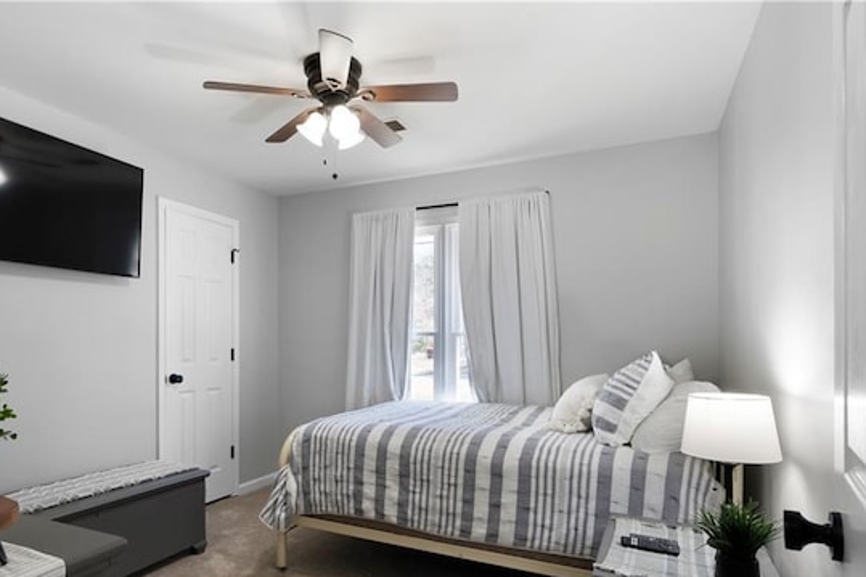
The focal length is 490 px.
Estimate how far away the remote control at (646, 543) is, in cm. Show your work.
Edge pixels: (620, 538), (680, 549)
Real size parallel to the image plane ~ 20.7 cm
Apparent size = sqrt((680 - 620)**2 + (549 - 538)**2) = 61 px
Distance = focal length * real size / apparent size = 490 * 20.7 / 61 = 166.3 cm
